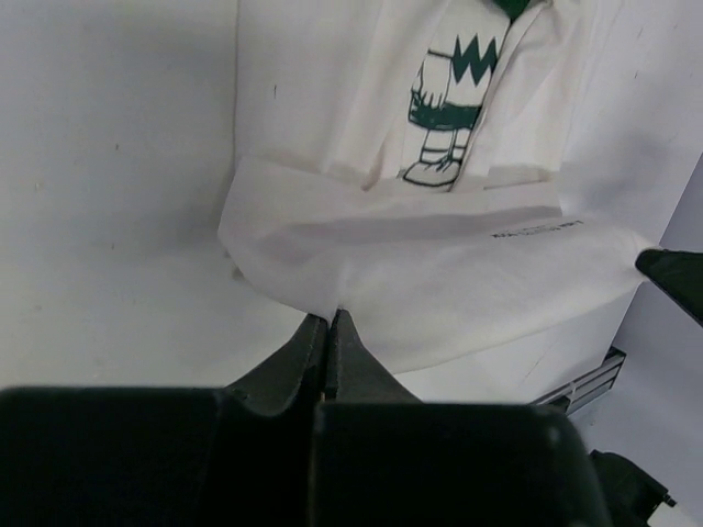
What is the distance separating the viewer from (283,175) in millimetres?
198

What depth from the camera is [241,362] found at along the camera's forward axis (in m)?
0.237

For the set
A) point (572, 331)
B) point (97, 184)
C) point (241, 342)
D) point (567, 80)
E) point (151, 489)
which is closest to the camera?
point (151, 489)

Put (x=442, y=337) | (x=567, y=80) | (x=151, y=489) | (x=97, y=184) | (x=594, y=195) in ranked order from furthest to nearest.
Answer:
(x=594, y=195) > (x=567, y=80) > (x=442, y=337) > (x=97, y=184) > (x=151, y=489)

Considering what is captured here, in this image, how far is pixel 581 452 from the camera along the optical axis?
1.25 inches

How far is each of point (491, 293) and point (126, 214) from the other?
16.4cm

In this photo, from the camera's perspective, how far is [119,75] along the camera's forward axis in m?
0.151

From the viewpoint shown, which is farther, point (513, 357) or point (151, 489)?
point (513, 357)

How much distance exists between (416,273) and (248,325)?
9.7 centimetres

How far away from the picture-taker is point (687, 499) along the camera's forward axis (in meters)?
0.663

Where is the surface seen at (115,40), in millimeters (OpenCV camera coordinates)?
(-81, -78, 146)

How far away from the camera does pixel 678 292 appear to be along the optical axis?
0.270m

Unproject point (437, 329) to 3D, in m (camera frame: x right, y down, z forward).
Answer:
(0.038, 0.027, 0.184)

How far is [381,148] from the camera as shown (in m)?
0.233

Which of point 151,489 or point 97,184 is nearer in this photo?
point 151,489

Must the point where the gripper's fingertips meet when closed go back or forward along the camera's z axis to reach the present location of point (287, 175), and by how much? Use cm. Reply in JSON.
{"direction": "forward", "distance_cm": 5.0}

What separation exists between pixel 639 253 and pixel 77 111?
0.319 metres

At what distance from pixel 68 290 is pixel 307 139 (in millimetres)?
121

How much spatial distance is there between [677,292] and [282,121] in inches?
10.38

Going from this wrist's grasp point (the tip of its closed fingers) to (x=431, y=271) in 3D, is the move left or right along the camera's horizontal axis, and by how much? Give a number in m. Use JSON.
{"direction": "right", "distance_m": 0.042}

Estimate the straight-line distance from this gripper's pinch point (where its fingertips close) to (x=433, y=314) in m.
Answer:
0.054

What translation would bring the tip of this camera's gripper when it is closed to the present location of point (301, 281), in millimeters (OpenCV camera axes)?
(-13, -12, 17)

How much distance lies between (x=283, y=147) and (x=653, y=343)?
721 mm

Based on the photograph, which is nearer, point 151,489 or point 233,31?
point 151,489

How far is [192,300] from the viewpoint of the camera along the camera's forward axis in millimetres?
204

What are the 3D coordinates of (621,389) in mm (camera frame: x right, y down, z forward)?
(463, 210, 727)

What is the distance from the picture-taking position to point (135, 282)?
0.184 meters
